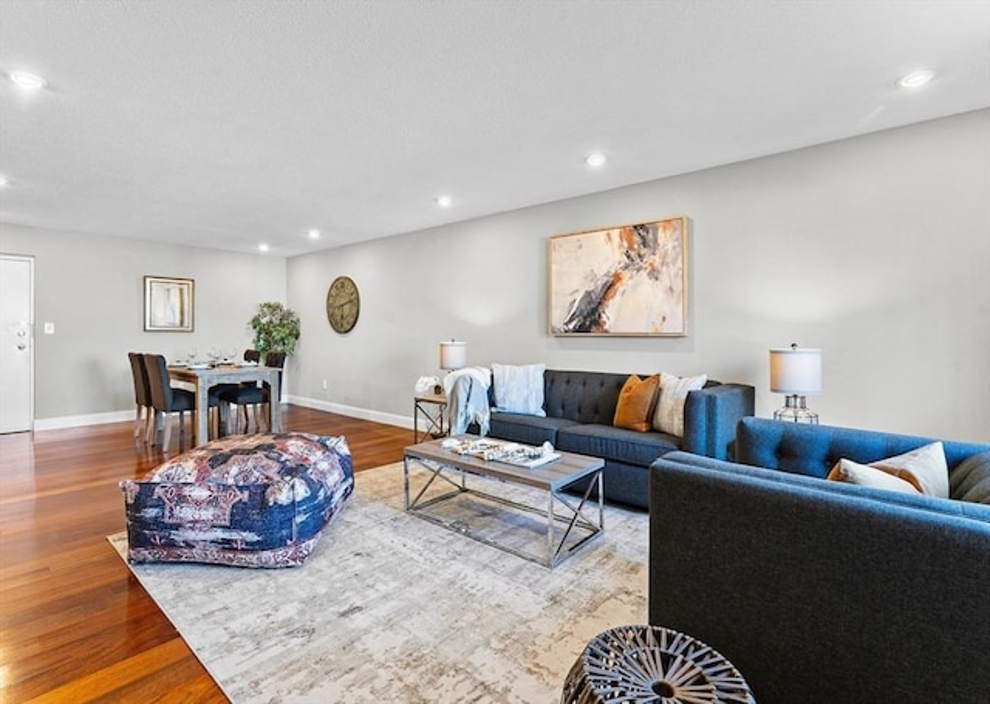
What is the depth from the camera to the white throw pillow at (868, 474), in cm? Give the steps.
Opposite edges: (829, 472), (919, 491)
Actual span parallel to the image plane ≈ 26.7 cm
Span in the image = sqrt((919 - 829)^2 + (491 - 472)^2) = 92 px
Focal length ≈ 490 px
Distance = focal length * actual span / span in the image = 490 * 26.7 / 92 = 142.2 cm
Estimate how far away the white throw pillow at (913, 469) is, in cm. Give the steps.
Opposite edges: (868, 465), (947, 465)
Actual span parallel to the image plane ≈ 24.9 cm
Span in the image = 947 - 868 = 79 px
Distance = focal length * actual span / span in the image = 490 * 24.9 / 79 = 154.4 cm
